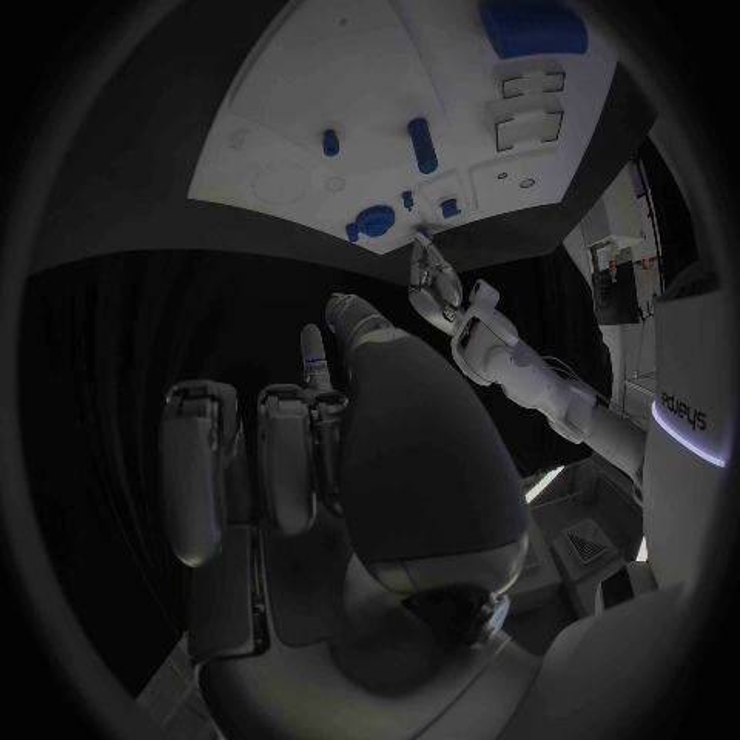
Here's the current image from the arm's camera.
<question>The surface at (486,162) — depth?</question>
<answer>17.3 centimeters</answer>
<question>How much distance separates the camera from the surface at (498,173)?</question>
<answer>18.1 centimeters</answer>
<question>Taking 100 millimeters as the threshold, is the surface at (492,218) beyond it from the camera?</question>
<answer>Yes</answer>
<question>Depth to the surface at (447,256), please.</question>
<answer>53.8 centimeters</answer>
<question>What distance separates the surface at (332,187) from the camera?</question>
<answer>20.7 centimeters</answer>
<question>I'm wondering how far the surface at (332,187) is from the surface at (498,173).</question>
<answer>20.9 centimeters</answer>
